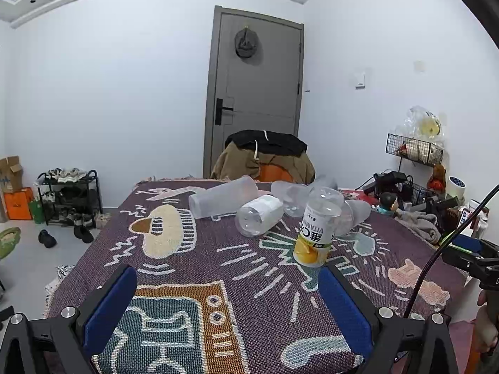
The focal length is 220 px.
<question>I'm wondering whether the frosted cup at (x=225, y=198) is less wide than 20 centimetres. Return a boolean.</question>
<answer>True</answer>
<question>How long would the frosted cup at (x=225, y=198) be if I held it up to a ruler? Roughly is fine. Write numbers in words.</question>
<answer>Seventeen centimetres.</answer>
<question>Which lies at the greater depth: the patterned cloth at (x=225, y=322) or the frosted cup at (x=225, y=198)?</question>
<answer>The frosted cup.</answer>
